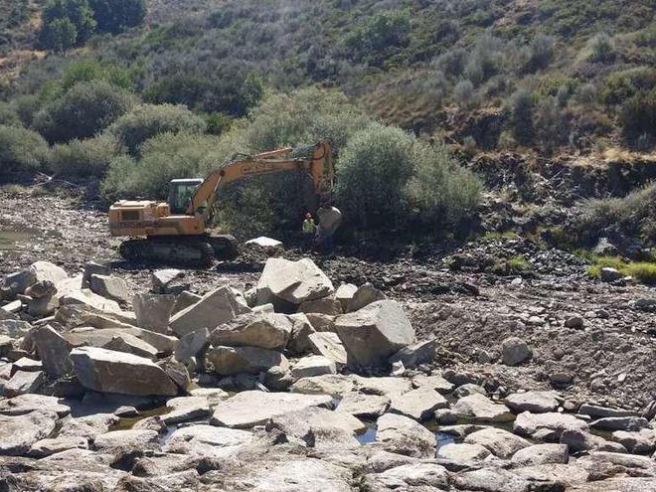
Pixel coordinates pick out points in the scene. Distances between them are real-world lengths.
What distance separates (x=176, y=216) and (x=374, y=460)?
14.3 metres

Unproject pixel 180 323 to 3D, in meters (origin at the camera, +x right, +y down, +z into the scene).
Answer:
(-2.34, 1.23, 16.16)

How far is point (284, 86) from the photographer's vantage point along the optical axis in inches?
1817

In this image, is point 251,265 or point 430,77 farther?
point 430,77

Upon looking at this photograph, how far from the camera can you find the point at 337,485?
32.6 feet

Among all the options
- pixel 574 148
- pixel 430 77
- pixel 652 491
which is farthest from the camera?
pixel 430 77

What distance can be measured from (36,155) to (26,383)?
2974 cm

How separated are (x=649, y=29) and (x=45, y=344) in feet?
94.3

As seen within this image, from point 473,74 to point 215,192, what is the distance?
52.3ft

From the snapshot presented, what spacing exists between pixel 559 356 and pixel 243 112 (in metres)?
31.1

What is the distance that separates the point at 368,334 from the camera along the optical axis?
50.5 ft

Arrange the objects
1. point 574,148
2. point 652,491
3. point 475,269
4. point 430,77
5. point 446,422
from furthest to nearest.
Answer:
point 430,77, point 574,148, point 475,269, point 446,422, point 652,491

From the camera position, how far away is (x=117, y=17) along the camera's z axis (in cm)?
7581

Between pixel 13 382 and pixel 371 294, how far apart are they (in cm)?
622

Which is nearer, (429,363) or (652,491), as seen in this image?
(652,491)

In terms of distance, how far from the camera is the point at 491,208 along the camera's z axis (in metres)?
26.2

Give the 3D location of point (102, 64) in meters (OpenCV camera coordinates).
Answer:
(-12.78, -10.33, 57.81)

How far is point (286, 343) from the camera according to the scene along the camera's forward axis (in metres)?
15.7

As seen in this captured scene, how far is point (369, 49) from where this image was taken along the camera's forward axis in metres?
47.6

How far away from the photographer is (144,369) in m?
13.7

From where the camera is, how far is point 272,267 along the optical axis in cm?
1838

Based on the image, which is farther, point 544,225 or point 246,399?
point 544,225

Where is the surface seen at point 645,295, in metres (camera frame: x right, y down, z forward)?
(6.16, 0.96, 20.13)
